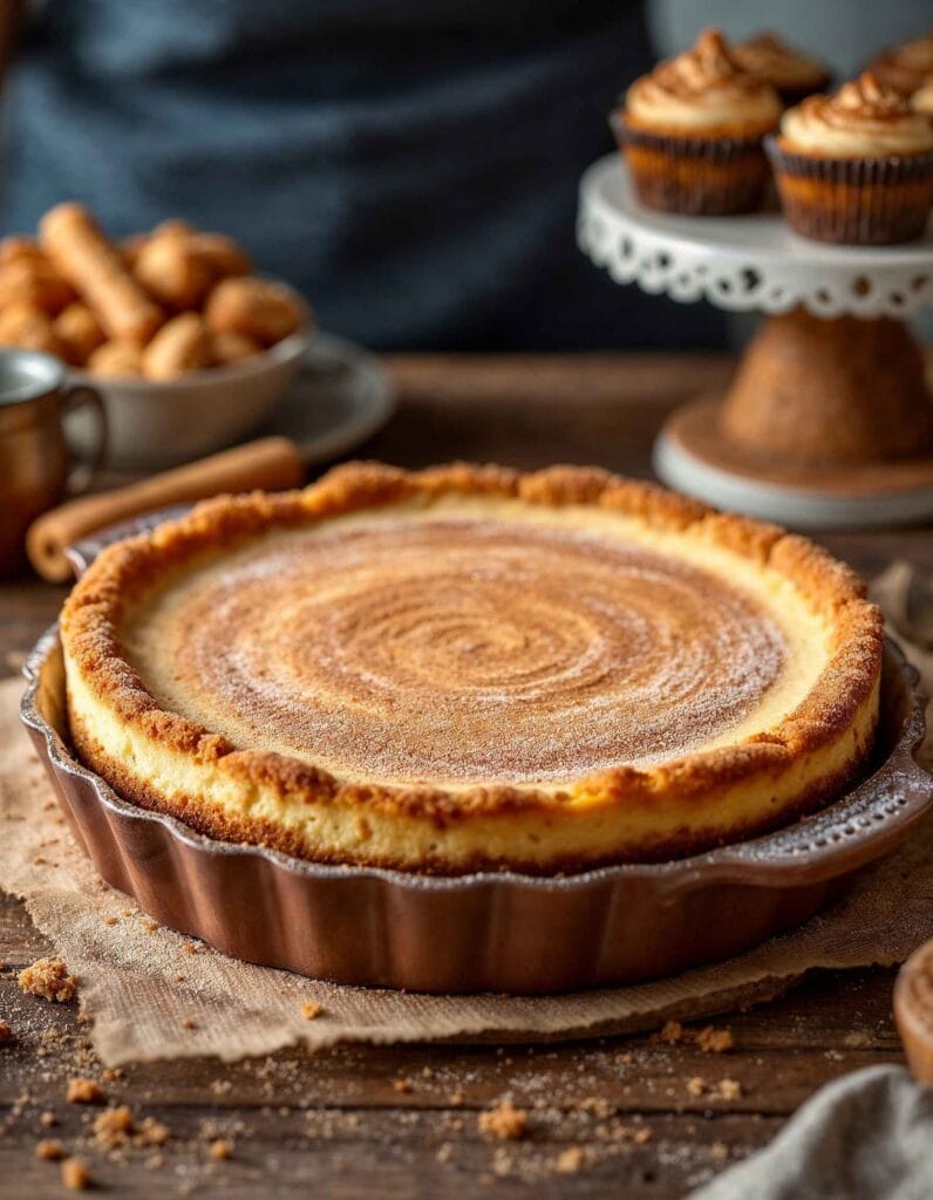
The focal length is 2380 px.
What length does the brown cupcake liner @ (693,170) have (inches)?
2.4
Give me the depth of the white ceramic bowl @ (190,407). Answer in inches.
39.7
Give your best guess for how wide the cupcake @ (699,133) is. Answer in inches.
2.7
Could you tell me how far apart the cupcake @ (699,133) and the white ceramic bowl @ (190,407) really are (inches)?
9.5
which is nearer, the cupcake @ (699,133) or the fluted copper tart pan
fluted copper tart pan
